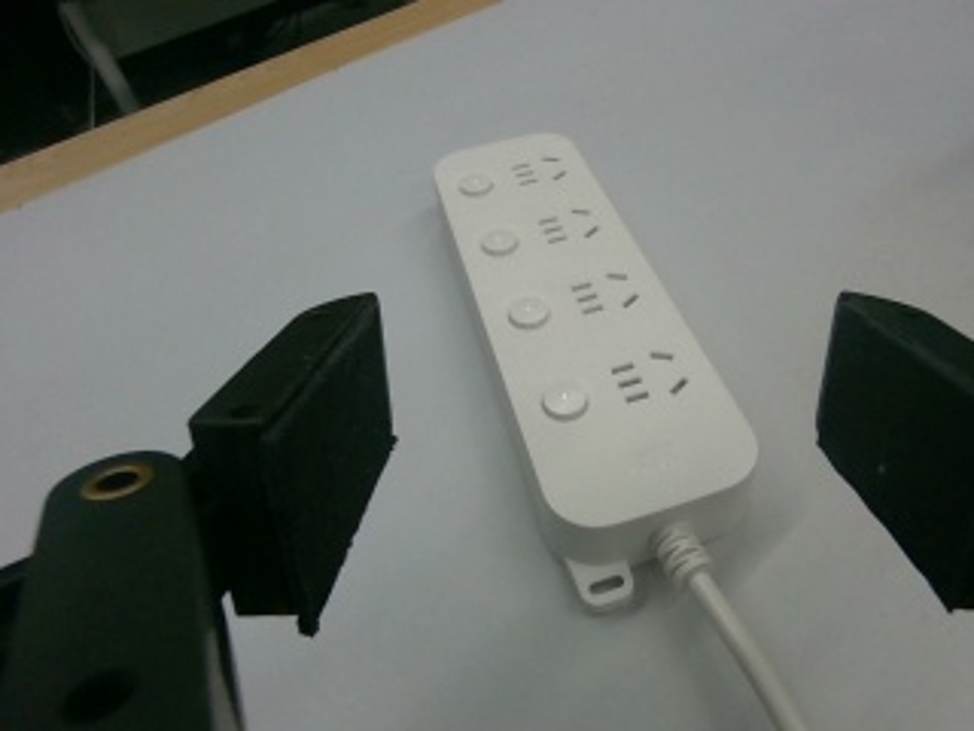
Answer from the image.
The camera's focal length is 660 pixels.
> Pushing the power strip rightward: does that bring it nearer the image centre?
no
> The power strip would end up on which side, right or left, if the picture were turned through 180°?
left
